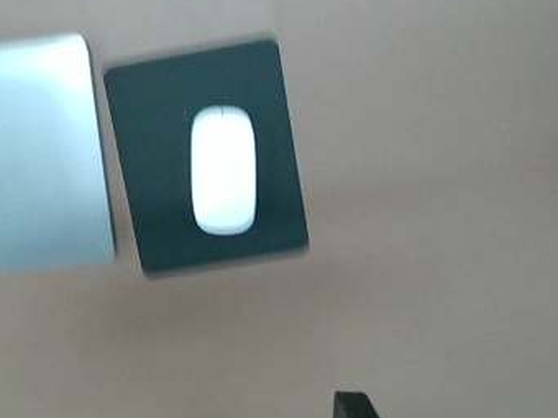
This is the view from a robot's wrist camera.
Say the depth of the white mouse located at (x=224, y=169). Answer in centimetres. 59.0 centimeters.
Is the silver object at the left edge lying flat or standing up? It is lying flat on the surface.
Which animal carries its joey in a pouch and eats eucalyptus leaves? The koala
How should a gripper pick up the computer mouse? Grip it gently across its narrow sides and lift it straight up.
If you measured the white mouse located at (x=224, y=169) with a tape, what would you get along its longest side, in centimetres? 12.1 centimeters.
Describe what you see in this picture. A white computer mouse sits on a dark mouse pad on a plain light brown surface, with part of a flat silver object to its left.
